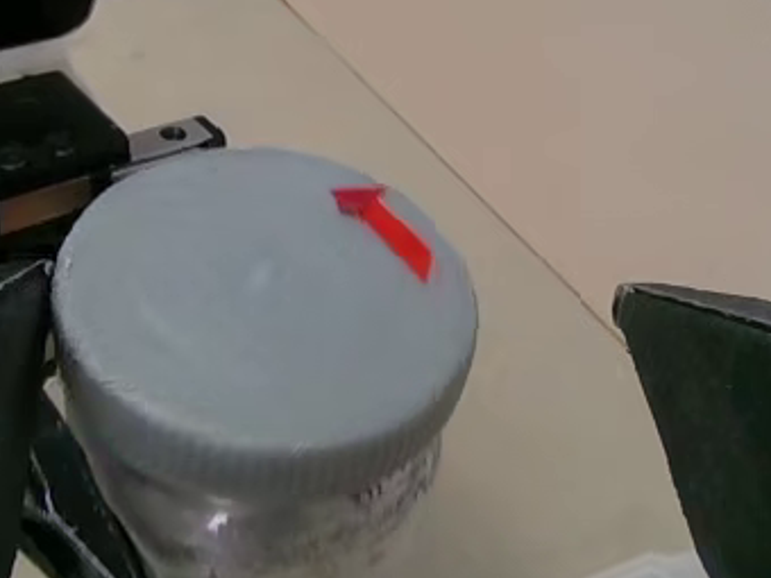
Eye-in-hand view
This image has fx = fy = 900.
How wide is the grey lid where the fingers would close on it?
Measured across, the grey lid comes to 0.045 m.

